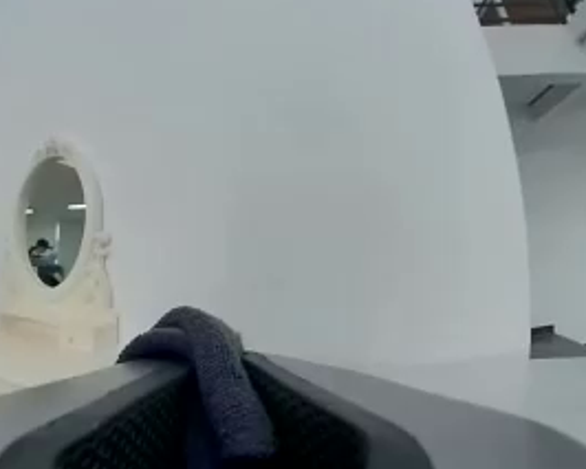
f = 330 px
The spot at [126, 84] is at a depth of 46.2 inches.
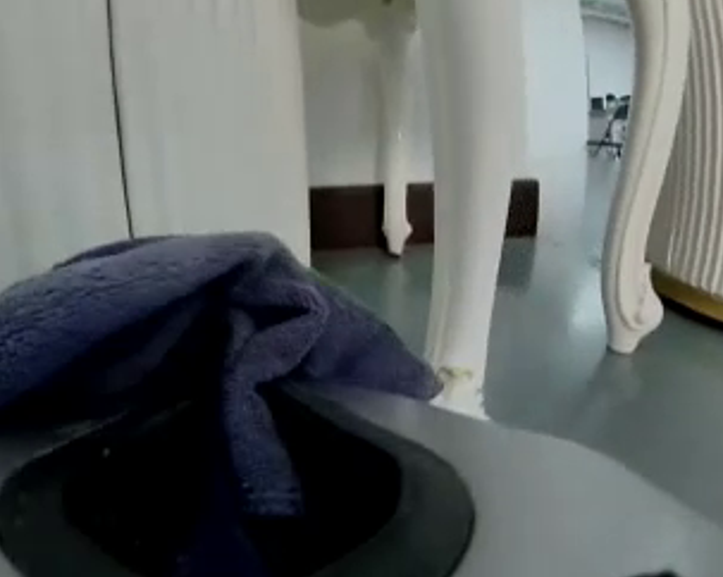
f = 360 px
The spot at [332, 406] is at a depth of 3.6 inches.
